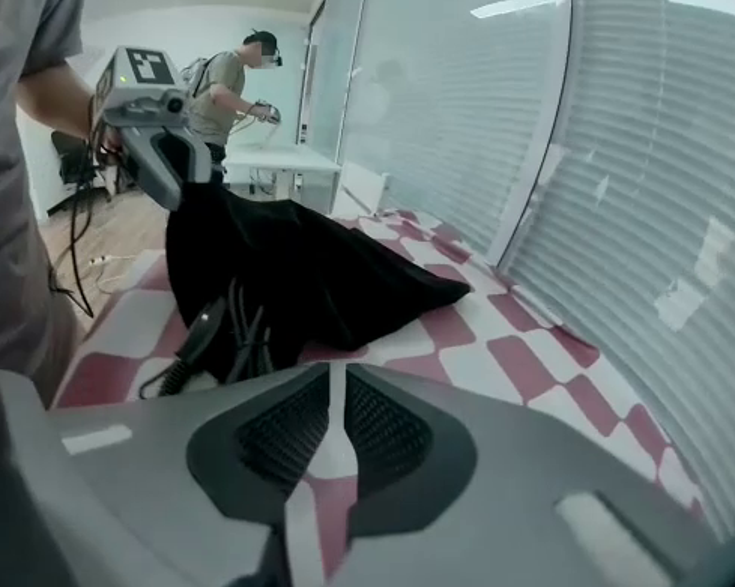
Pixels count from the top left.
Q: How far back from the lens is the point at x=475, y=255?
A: ~0.407 m
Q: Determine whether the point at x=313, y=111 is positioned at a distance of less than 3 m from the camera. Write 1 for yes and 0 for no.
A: 1
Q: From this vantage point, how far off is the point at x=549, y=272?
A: ~0.354 m
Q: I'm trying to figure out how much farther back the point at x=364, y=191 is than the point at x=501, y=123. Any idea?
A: ~0.290 m
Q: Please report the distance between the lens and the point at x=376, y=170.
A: ~0.803 m
